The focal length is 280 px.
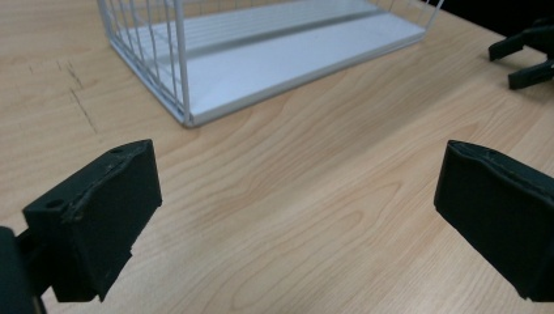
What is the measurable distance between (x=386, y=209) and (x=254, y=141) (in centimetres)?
11.4

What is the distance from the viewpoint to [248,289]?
6.21 inches

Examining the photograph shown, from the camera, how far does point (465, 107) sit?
12.52 inches

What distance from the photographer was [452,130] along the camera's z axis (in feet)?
0.93

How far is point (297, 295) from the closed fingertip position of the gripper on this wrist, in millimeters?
90

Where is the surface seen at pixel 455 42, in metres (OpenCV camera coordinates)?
(0.288, -0.186, 0.455)

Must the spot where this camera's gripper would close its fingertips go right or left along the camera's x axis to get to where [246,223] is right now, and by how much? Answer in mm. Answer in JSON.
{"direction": "left", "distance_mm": 30}

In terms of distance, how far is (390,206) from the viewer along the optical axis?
0.21m

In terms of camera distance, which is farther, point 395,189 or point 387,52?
point 387,52

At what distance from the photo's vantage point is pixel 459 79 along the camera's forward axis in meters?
0.37

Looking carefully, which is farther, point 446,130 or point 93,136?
point 446,130

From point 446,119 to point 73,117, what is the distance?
346mm

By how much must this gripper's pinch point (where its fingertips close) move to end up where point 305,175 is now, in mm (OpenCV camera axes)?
(11, 12, 106)

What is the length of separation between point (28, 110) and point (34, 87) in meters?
0.03

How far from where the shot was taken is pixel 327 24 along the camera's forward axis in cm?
37.9

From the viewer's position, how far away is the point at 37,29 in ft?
1.00

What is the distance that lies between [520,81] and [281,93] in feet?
1.01

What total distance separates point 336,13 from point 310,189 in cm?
31.2

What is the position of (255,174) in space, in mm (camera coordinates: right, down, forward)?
(-16, 13, 212)

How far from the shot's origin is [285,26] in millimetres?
352

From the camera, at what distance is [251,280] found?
161 millimetres

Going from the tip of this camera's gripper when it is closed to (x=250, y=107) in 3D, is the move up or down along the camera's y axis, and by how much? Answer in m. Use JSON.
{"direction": "up", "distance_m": 0.047}

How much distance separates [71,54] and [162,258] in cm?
24.5

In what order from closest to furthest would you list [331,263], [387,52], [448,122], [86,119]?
[331,263] → [86,119] → [448,122] → [387,52]

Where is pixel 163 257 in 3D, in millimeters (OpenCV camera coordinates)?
(-65, 57, 162)

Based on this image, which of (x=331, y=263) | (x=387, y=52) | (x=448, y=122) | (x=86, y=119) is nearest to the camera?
(x=331, y=263)

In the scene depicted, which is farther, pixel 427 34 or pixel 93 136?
pixel 427 34
